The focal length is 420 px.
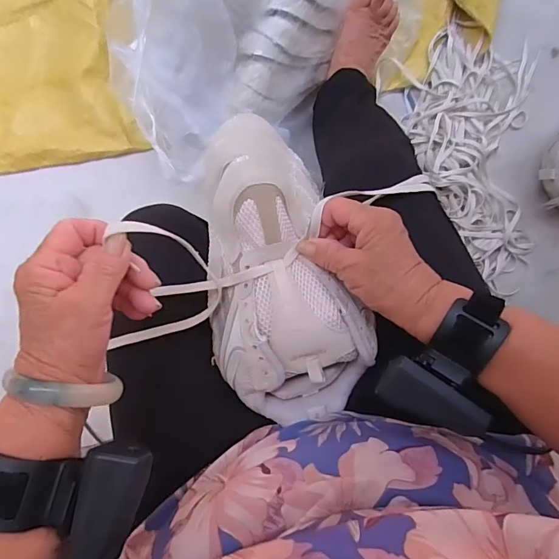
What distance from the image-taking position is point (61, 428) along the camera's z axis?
0.243 m

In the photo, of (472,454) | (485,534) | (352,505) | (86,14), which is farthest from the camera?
(86,14)

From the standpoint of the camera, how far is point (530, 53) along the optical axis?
753 mm

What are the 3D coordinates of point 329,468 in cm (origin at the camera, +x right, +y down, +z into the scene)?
(3.3, 12.4, 27.9)

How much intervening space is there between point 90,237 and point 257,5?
19.66 inches

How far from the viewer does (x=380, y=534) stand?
0.696ft

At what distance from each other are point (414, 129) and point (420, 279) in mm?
521

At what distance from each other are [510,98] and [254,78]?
0.469m

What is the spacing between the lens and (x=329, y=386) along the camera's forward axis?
0.373m

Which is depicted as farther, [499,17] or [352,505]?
[499,17]

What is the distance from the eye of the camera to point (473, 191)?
69.9 centimetres

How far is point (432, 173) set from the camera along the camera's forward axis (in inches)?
27.07

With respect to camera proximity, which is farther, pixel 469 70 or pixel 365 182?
pixel 469 70

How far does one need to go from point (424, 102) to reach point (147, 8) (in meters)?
0.481

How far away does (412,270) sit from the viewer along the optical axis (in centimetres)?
29.3

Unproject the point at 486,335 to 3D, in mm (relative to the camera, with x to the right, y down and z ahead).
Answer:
(128, 35, 262)

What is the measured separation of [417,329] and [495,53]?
71.0cm

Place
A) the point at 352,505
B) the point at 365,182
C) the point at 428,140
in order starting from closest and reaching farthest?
1. the point at 352,505
2. the point at 365,182
3. the point at 428,140

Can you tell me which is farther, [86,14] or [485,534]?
[86,14]

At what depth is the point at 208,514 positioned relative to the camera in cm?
28.8

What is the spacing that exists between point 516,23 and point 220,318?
772 millimetres

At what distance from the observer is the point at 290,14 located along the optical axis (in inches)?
23.97

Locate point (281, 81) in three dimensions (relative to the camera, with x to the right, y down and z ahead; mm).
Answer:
(3, -298, 636)
